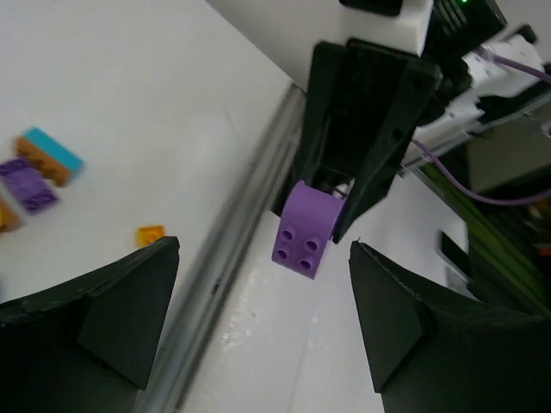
What's the distance to the surface at x=270, y=349 from the camera position in cm?

~47.9 cm

how about the surface at x=449, y=286, is it farther than 200 cm from the camera
Reply YES or NO.

NO

Pick the farther one: the surface at x=220, y=131 or the surface at x=504, y=165.

the surface at x=504, y=165

Which of the surface at x=195, y=296 and the surface at x=95, y=313 is at the greater distance from the camera?

the surface at x=195, y=296

Say the depth of the surface at x=267, y=379. I need it in cm.

~45.9 cm

What distance separates the surface at x=267, y=379 from the surface at x=220, y=131 in cm?

~39.8 cm

